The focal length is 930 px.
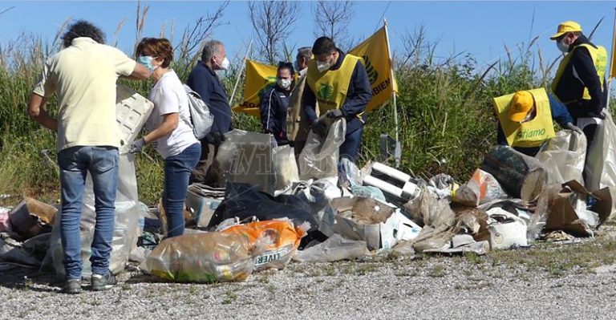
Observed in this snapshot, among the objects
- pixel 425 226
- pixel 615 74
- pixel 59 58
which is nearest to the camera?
pixel 59 58

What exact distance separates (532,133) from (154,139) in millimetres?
3734

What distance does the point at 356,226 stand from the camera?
685 centimetres

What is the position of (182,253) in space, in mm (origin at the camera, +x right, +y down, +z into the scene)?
(-787, 583, 5836)

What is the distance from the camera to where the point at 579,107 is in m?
8.55

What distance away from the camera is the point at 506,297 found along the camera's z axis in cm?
528

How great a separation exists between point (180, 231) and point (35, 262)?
3.46ft

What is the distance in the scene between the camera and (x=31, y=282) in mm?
6031

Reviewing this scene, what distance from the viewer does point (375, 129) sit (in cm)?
1017

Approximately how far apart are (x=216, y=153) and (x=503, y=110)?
2580 mm

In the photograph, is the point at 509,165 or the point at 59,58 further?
the point at 509,165

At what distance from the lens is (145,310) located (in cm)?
516

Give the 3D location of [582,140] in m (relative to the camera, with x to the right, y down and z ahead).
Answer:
(2.44, -0.17, 8.26)

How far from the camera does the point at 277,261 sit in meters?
6.20

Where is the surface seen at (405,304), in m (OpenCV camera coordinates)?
(0.54, 0.80, 5.18)

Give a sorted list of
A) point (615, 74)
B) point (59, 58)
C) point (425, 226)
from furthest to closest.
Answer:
point (615, 74)
point (425, 226)
point (59, 58)

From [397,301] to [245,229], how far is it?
4.43ft

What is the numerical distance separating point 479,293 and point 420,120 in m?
5.02

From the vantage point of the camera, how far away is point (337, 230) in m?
6.91

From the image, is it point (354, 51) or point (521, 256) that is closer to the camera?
point (521, 256)

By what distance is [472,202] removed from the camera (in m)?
7.49

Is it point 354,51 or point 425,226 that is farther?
point 354,51

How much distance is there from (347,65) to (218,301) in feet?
10.5
